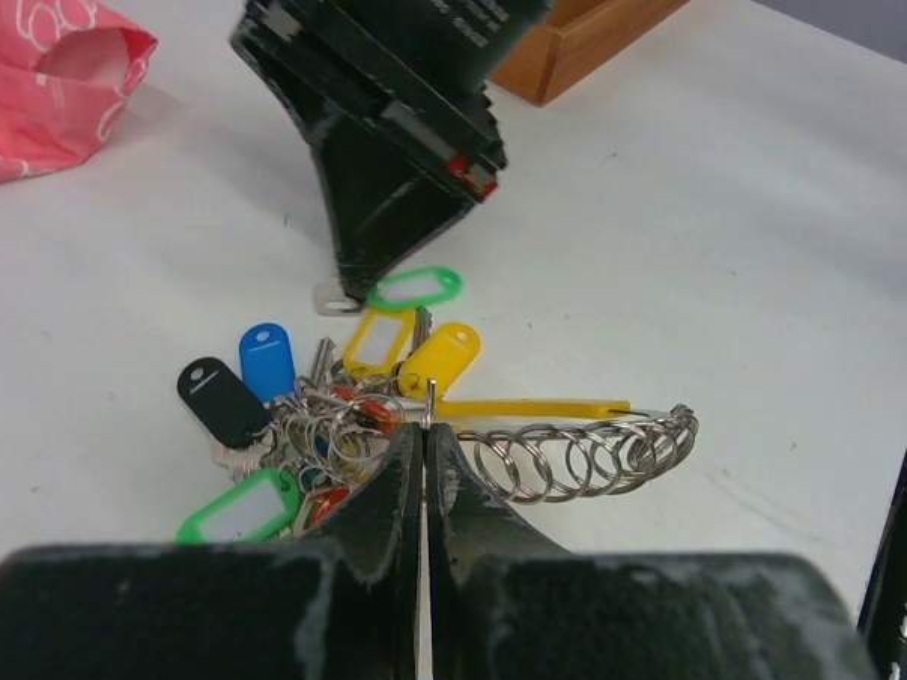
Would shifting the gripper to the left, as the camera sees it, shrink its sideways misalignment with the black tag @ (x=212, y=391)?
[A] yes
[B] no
[A] yes
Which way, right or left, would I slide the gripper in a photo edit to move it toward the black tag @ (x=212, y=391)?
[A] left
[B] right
[A] left
